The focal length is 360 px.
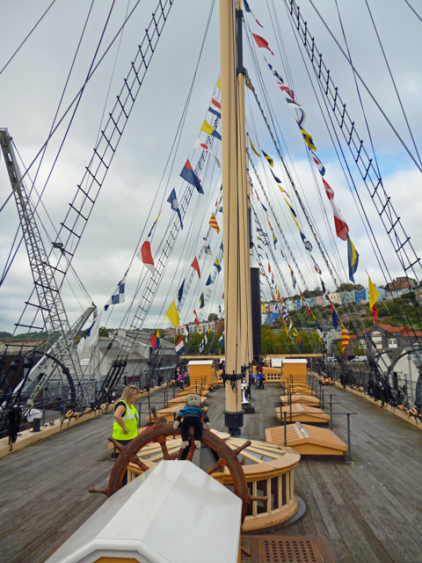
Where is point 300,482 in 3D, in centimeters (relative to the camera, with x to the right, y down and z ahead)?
(140, 315, 567)

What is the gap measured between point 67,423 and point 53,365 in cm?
2012

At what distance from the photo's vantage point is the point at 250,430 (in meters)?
9.33

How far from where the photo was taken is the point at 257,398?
600 inches

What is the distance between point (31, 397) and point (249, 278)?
17.1 meters

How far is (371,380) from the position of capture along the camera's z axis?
15195 mm

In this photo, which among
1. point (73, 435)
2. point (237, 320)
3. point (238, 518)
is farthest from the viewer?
point (73, 435)

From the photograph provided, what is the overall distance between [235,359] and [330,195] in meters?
4.93

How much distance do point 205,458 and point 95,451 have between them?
5337 mm

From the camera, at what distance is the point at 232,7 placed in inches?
272

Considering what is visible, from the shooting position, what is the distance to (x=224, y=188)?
6.84 metres

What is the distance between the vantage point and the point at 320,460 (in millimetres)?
6746

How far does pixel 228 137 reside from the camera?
6.89m

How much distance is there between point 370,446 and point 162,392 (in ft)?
40.3

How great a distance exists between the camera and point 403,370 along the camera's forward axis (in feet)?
80.7

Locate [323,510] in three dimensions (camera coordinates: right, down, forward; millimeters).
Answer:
(1441, 2922, 4613)

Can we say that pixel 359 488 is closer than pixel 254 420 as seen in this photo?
Yes

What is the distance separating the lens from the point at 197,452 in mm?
3391

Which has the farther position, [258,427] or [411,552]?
[258,427]

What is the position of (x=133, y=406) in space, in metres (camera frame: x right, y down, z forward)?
(-0.99, 1.60, 4.61)

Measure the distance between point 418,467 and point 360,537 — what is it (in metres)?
3.29

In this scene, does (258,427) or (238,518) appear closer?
(238,518)

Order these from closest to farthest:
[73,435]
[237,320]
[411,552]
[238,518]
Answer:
[238,518] → [411,552] → [237,320] → [73,435]
